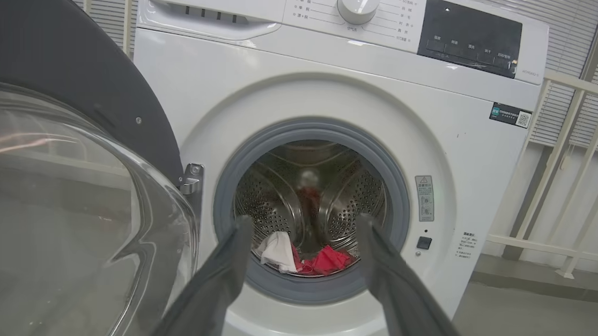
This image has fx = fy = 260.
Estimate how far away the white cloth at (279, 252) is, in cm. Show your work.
True size ≈ 6.7 cm
Endpoints: (260, 257), (291, 250)
Size in pixels = √((291 − 260)² + (257 − 250)²) = 32 px
Distance = focal length × true size ÷ size in pixels = 260 × 6.7 ÷ 32 = 54.4 cm
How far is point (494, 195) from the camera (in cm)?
42.4
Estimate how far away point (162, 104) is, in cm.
38.7
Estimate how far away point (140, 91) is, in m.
0.271
